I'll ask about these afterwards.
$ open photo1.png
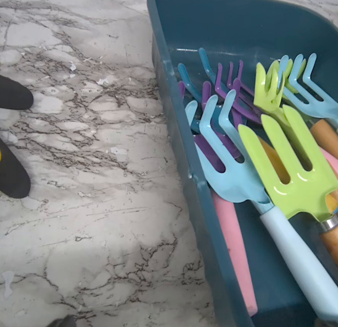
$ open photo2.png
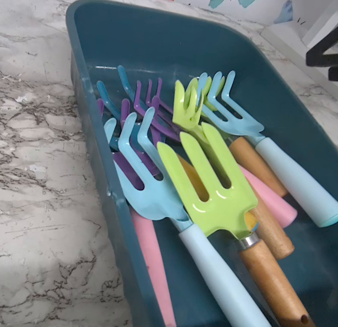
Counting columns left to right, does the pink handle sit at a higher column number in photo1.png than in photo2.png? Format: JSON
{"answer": "yes"}

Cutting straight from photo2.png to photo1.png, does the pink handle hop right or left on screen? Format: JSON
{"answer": "right"}

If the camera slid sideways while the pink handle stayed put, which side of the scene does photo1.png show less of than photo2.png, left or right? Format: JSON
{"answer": "right"}

